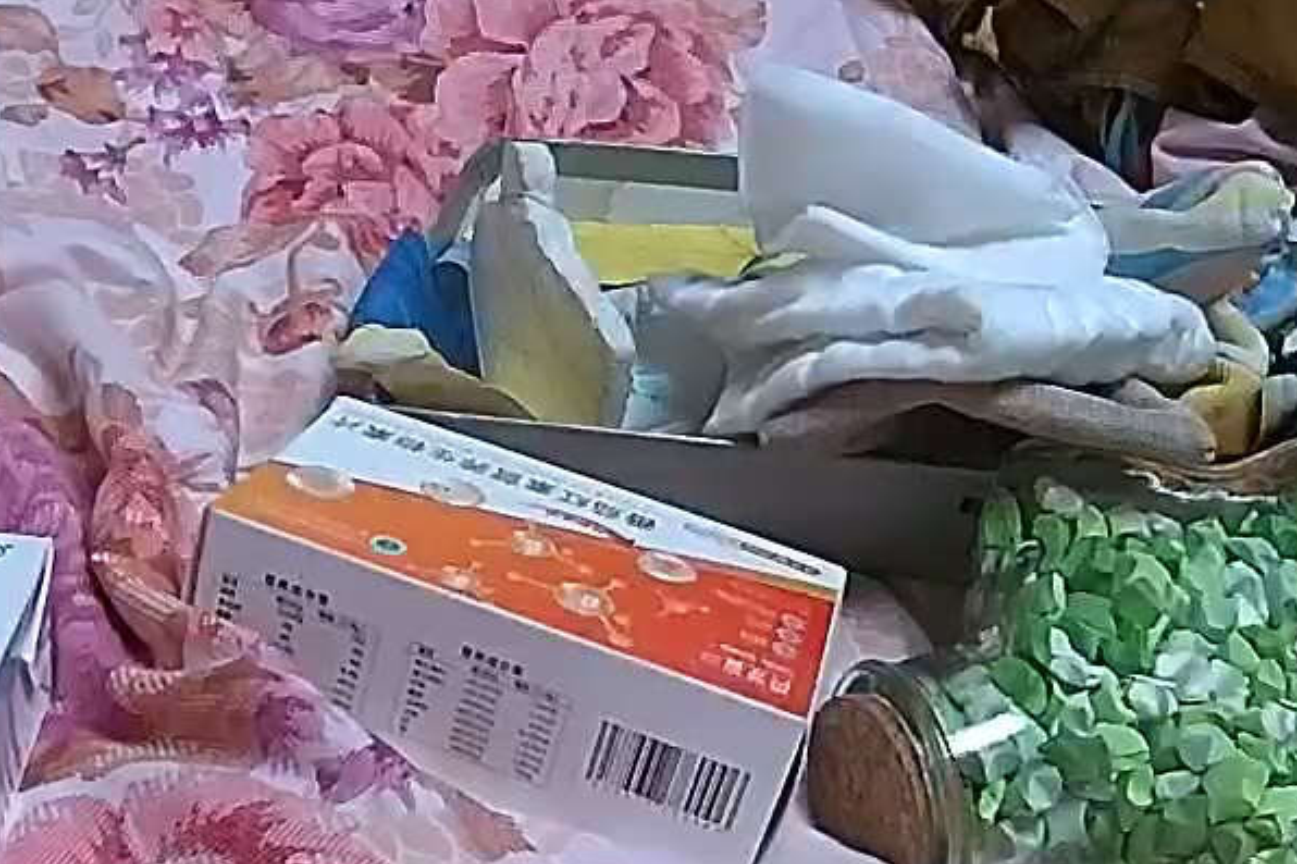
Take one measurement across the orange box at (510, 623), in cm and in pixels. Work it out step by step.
True size: about 12.1 cm
Edge pixels: (212, 516), (808, 730)
Apparent size = sqrt((808 - 212)^2 + (730 - 516)^2) = 633 px
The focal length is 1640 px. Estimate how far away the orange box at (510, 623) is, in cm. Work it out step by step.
Distance from the camera = focal length * true size / apparent size = 1640 * 12.1 / 633 = 31.3 cm
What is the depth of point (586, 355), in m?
0.417
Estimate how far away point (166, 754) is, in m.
0.297
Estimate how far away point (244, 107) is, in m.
0.617
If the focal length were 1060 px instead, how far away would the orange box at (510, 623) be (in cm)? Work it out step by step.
Distance from the camera = focal length * true size / apparent size = 1060 * 12.1 / 633 = 20.3 cm
